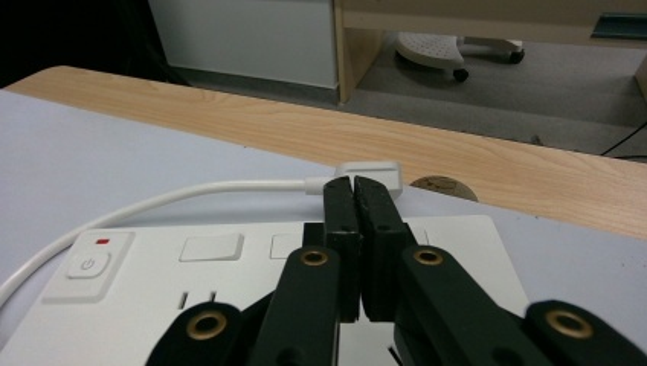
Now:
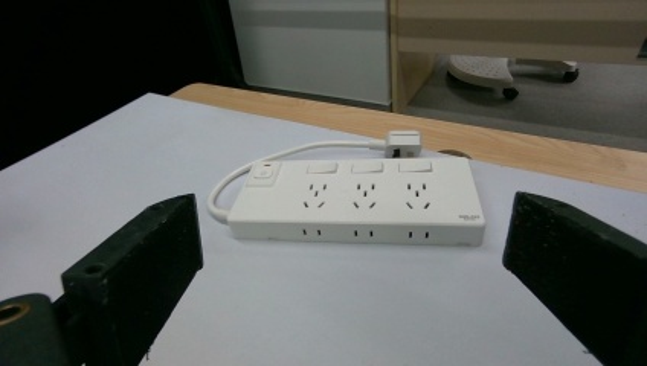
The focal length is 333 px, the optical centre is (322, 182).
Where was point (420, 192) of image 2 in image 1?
hidden
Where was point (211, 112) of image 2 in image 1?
[58, 114]
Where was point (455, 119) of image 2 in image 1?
[406, 103]
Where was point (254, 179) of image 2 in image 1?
[64, 281]
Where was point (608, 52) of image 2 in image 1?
[562, 31]
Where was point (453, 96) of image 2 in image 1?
[403, 78]
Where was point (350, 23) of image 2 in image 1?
out of view
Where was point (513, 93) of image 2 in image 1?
[463, 75]
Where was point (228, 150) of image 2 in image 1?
[63, 189]
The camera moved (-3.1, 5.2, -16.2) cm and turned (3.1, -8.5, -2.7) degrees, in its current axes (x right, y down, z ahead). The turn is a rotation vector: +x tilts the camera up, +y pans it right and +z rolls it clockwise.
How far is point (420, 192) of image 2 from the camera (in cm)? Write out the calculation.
Same point in image 1: hidden, so can't triangulate
Depth by eye ≈ 28.1 cm
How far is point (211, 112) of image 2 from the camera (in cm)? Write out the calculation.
Same point in image 1: (58, 114)
Lens distortion: small
Corrected for the turn = (58, 114) rotated by (-3.1, 8.5, 2.7) degrees = (135, 128)
Disparity in x = 135 - 211 = -76 px
Pixels from centre = 135 - 322 = -187 px
Depth = (focal length · move right - pixels from centre · move ahead) / disparity = (333 · (-3.1) - (-187) · (-16.2)) / (-76) = (-1032.3 - 3029.4) / (-76) = -4061.7 / (-76) = 53.4 cm
